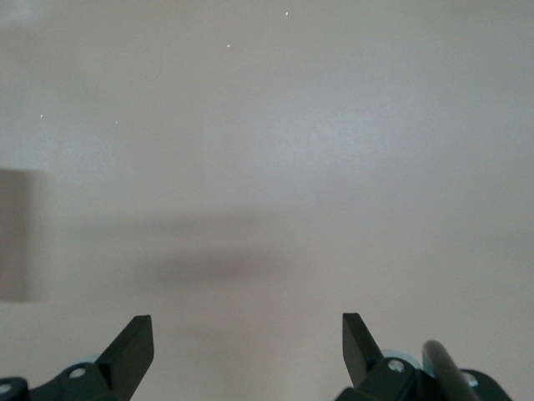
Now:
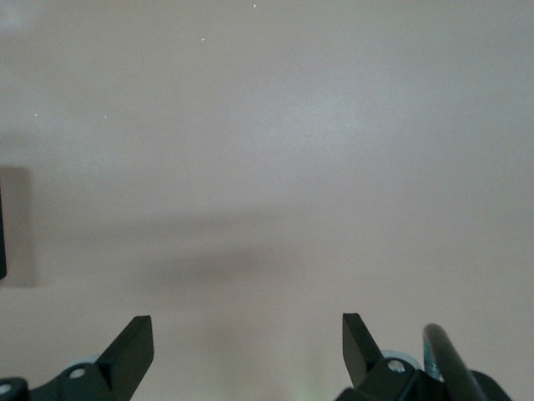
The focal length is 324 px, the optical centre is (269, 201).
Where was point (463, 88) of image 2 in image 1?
[506, 114]
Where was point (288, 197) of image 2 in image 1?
[309, 220]
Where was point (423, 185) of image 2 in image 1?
[457, 216]
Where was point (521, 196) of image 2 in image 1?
out of view
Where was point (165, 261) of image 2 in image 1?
[171, 282]
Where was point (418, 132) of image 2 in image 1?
[455, 158]
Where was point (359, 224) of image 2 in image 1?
[385, 254]
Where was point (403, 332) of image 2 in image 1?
hidden
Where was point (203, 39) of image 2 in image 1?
[228, 45]
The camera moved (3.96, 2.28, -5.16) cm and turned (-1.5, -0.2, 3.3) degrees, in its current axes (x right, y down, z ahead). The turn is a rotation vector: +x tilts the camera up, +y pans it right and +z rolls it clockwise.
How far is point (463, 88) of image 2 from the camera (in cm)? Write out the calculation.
In image 1: (506, 114)
Lens distortion: small
With the camera's turn undone = (506, 114) rotated by (1.5, 0.2, -3.3) degrees = (504, 91)
Parallax in x = 504 − 463 = 41 px
Pixels from centre = 504 − 269 = 235 px
Depth = (focal length × move right − pixels from centre × move ahead) ÷ parallax = (324 × 3.96 − 235 × (-5.16)) ÷ 41 = (1283.04 − (-1212.6)) ÷ 41 = 2495.64 ÷ 41 = 60.9 cm
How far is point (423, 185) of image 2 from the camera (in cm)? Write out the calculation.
In image 1: (457, 216)
Lens distortion: small
With the camera's turn undone = (457, 216) rotated by (1.5, 0.2, -3.3) degrees = (459, 197)
Parallax in x = 459 − 423 = 36 px
Pixels from centre = 459 − 269 = 190 px
Depth = (focal length × move right − pixels from centre × move ahead) ÷ parallax = (324 × 3.96 − 190 × (-5.16)) ÷ 36 = (1283.04 − (-980.4)) ÷ 36 = 2263.44 ÷ 36 = 62.9 cm
